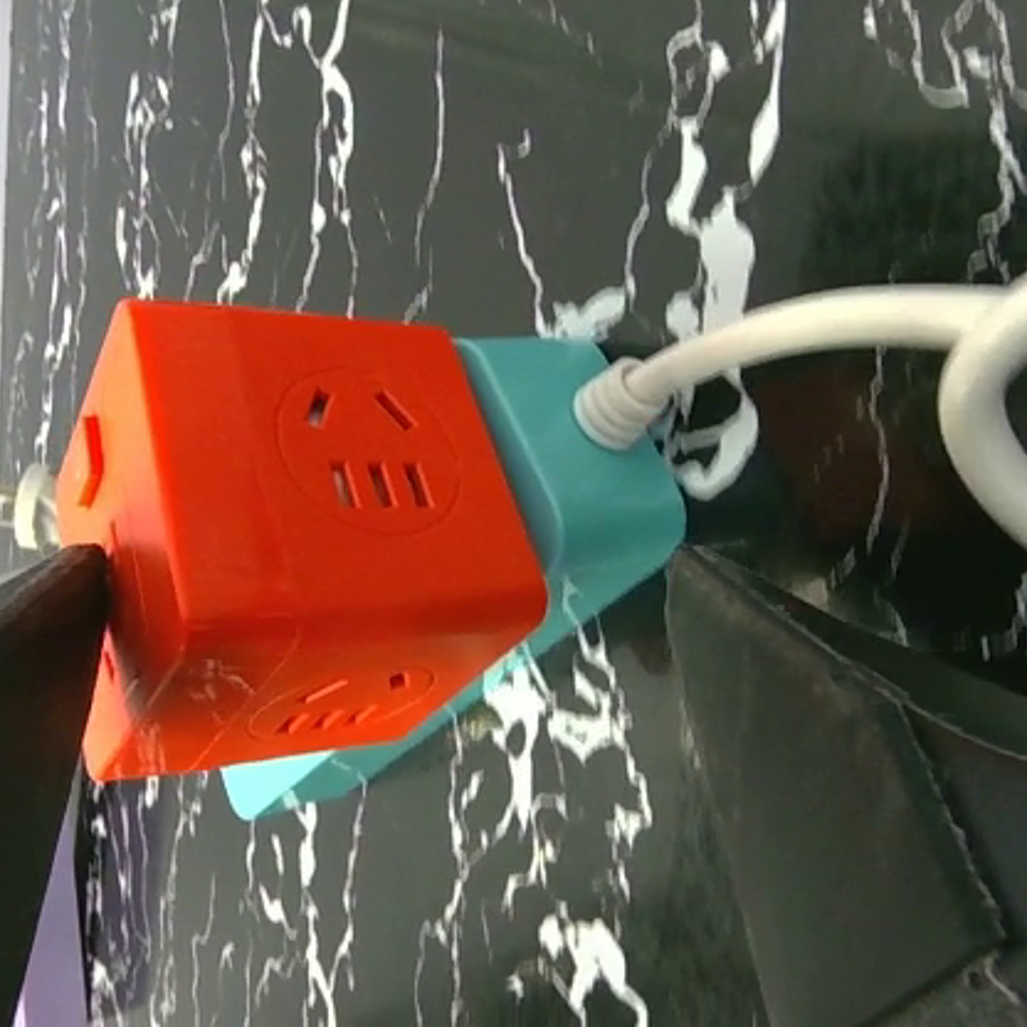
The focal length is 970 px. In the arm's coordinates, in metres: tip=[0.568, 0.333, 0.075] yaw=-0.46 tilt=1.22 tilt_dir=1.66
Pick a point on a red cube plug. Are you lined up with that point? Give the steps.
Red cube plug: pixel (285, 477)
Spot straight below the gripper: (385, 570)
Error right in the image: about 0.008 m, after correcting for the viewing angle (in raw pixels, the point is left of the landing spot)
Error up in the image: about 0.014 m
Image right, in the arm's axes = (cos(yaw), sin(yaw)) = (cos(-0.46), sin(-0.46)) = (0.896, -0.444)
Image up, in the arm's axes = (-sin(yaw), cos(yaw)) = (0.444, 0.896)
Move = error right * image right + error up * image up = 0.008 * (0.896, -0.444) + 0.014 * (0.444, 0.896) = (0.013, 0.009) m
Goal = tip + move = (0.568, 0.333) + (0.013, 0.009) = (0.581, 0.342) m
Distance to move = sqrt(0.013^2 + 0.009^2) = 0.016 m
Lined up (within 0.02 m)? 0.016 < 0.02, so yes
